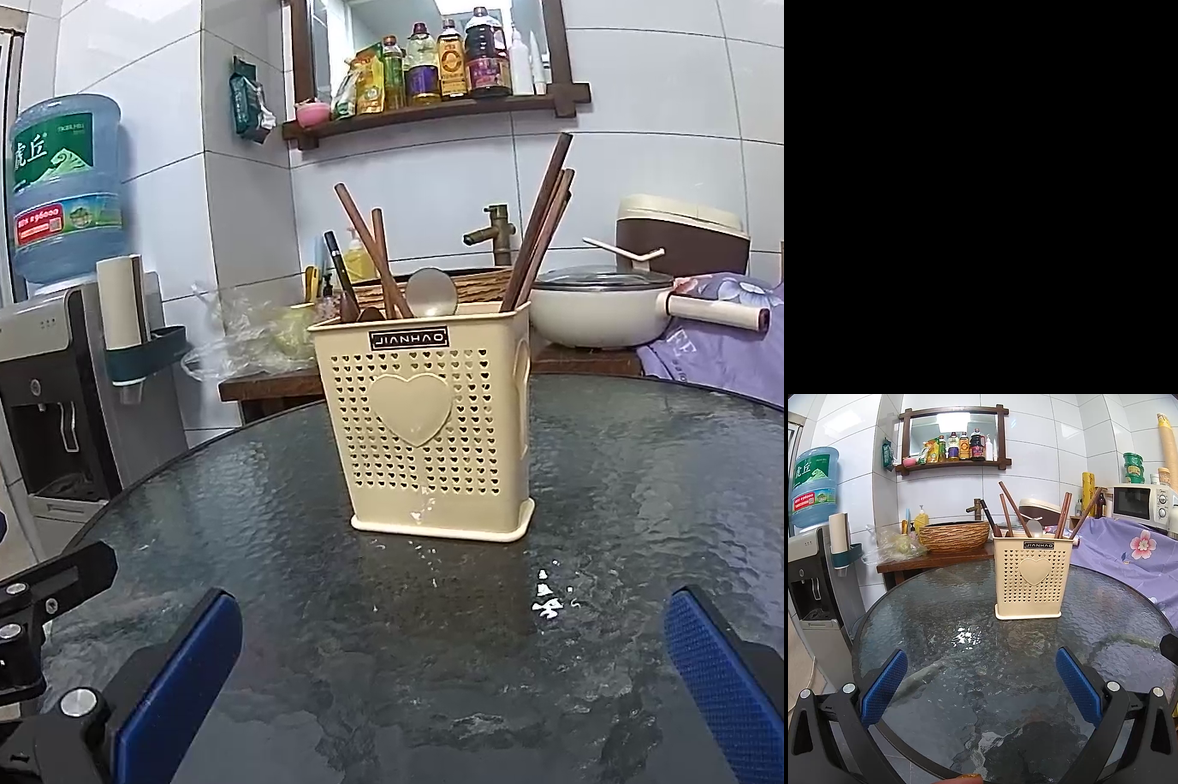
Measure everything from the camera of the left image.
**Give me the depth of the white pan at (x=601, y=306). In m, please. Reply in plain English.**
The white pan at (x=601, y=306) sits 0.801 m from the camera.

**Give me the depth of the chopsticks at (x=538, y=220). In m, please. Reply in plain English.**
The chopsticks at (x=538, y=220) sits 0.339 m from the camera.

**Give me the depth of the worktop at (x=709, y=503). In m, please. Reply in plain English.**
The worktop at (x=709, y=503) sits 0.340 m from the camera.

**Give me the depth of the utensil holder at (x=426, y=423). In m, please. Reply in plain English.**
The utensil holder at (x=426, y=423) sits 0.337 m from the camera.

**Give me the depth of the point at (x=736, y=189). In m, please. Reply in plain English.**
The point at (x=736, y=189) sits 1.037 m from the camera.

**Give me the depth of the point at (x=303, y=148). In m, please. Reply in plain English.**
The point at (x=303, y=148) sits 1.285 m from the camera.

